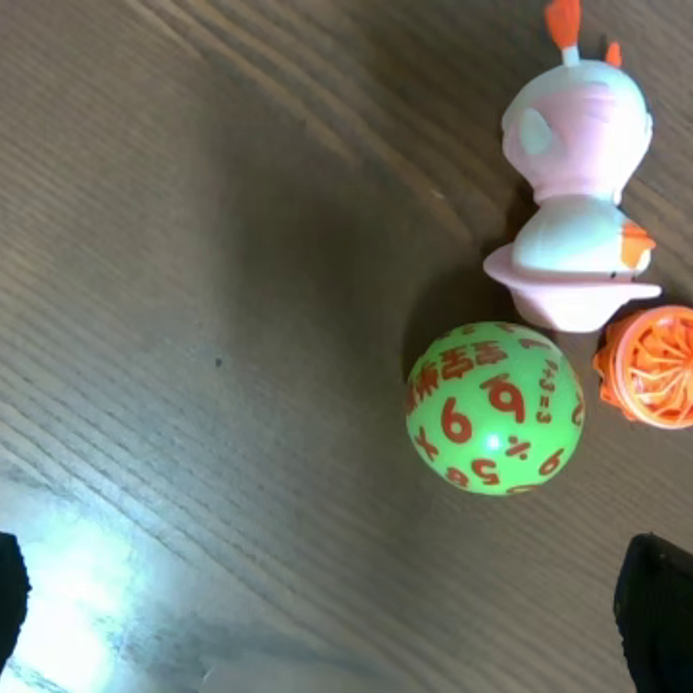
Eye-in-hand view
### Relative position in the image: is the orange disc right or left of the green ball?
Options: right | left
right

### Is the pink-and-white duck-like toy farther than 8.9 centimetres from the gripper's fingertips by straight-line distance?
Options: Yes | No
Yes

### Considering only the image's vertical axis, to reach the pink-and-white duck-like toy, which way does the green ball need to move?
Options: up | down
up

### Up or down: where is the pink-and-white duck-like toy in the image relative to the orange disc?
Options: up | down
up

